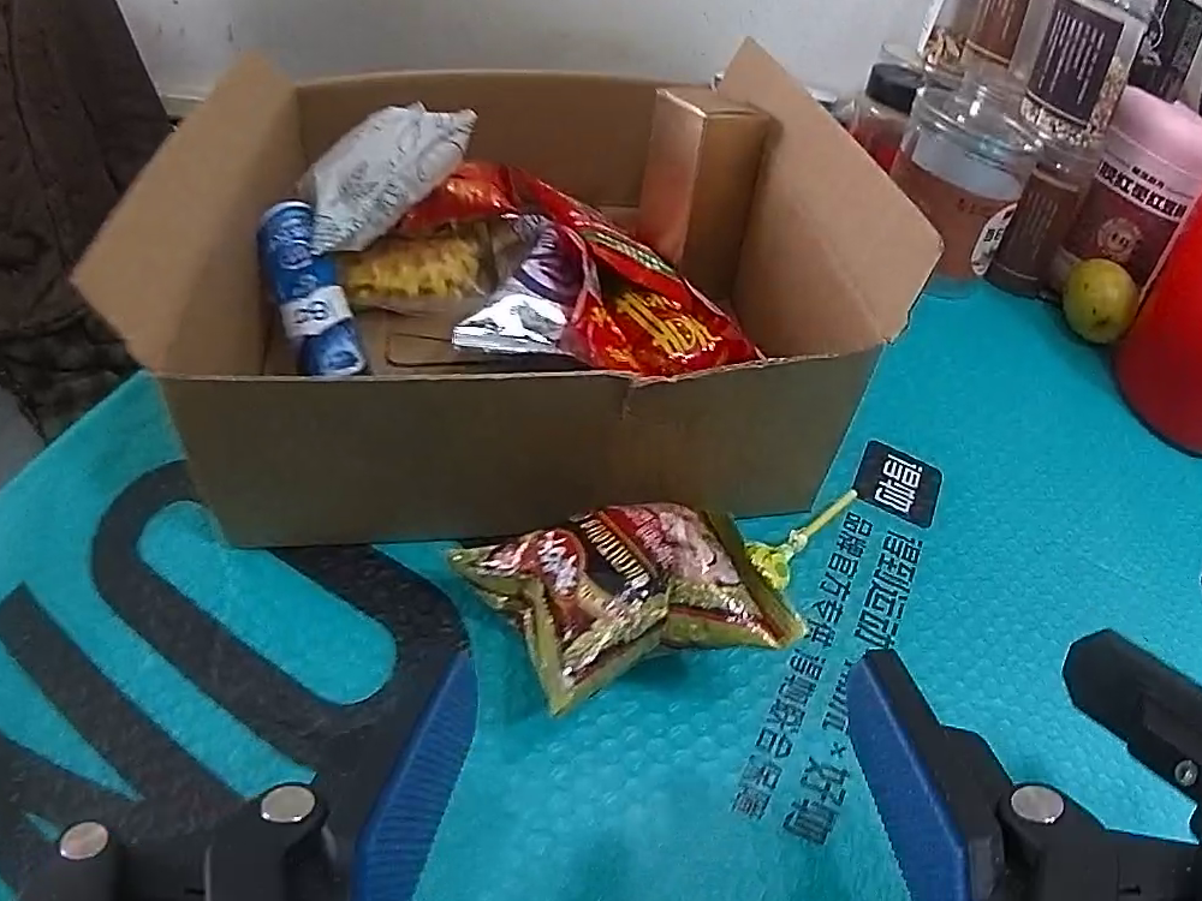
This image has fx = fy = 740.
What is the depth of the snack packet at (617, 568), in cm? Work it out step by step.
Real span: about 4.4 cm
Opposite edges: (600, 511), (644, 656)
Span in pixels = sqrt((644 - 600)^2 + (656 - 511)^2) = 152 px
Depth = focal length * real span / span in pixels = 740 * 4.4 / 152 = 21.4 cm
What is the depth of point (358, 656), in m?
0.23
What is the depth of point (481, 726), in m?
0.22
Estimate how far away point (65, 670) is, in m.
0.19
